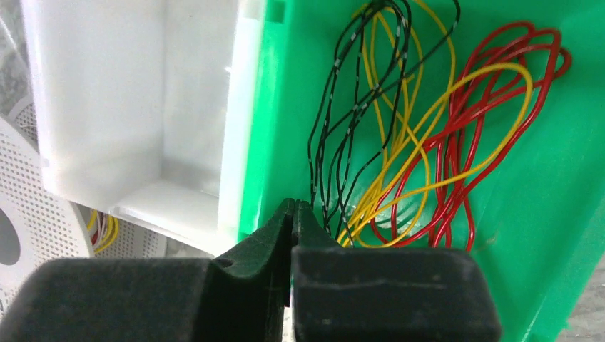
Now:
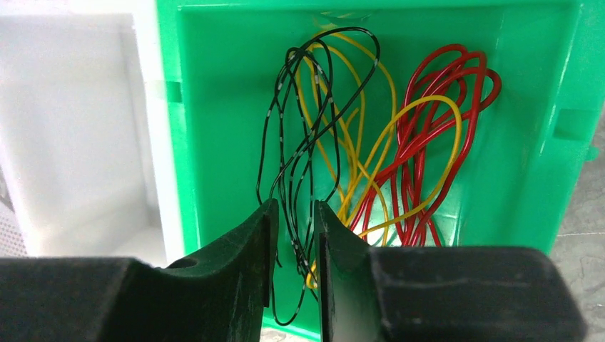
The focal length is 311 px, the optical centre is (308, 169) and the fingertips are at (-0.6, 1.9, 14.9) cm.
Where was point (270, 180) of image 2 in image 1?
[317, 135]
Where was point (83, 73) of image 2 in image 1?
out of view
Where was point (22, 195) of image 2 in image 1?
[48, 114]
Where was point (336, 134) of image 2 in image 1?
[398, 94]
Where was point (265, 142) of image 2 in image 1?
[326, 93]
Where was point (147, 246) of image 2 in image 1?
[157, 197]
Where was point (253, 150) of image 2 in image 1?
[313, 99]
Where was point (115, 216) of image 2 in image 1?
[131, 161]
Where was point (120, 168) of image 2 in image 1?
[144, 110]
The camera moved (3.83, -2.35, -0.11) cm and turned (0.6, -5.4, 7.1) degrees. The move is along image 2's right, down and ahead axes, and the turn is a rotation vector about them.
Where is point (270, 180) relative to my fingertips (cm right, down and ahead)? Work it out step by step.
Same point in image 1: (317, 135)
Lens distortion: small
Without the rotation = (317, 135) rotated by (-0.6, 5.4, -7.1) degrees = (342, 135)
Disparity in x = 342 - 270 = 72 px
Pixels from centre = 342 - 308 = 34 px
Depth = (focal length * move right - pixels from centre * move ahead) / disparity = (311 * 3.83 - 34 * (-0.11)) / 72 = (1191.13 - (-3.74)) / 72 = 1194.87 / 72 = 16.6 cm
Right of the camera = (x - centre x) * depth / focal length = (270 - 308) * 16.6 / 311 = -2.0 cm
Down from the camera = (y - centre y) * depth / focal length = (180 - 169) * 16.6 / 311 = 0.6 cm
Offset = (right, down, depth) - fingertips = (-2.0, 0.6, 16.6) - (-0.6, 1.9, 14.9) = (-1.4, -1.3, 1.7) cm
Between the fingers? no
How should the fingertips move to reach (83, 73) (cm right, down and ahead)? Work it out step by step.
Same point in image 1: out of view, so can't triangulate
Estimated depth ≈ 18.4 cm
Right of the camera ≈ -13.5 cm
Down from the camera ≈ -5.8 cm
Offset = (right, down, depth) - fingertips = (-13.5, -5.8, 18.4) - (-0.6, 1.9, 14.9) = (-12.9, -7.7, 3.5) cm
Between the fingers? no
